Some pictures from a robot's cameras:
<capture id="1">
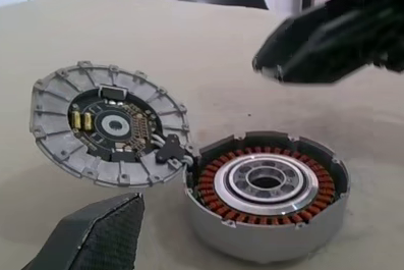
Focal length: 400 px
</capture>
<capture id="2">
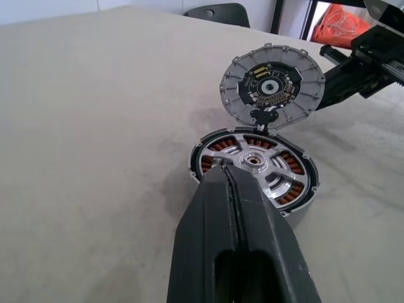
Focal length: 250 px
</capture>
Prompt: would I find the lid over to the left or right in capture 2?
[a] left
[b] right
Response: b

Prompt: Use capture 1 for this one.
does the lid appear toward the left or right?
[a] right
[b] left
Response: b

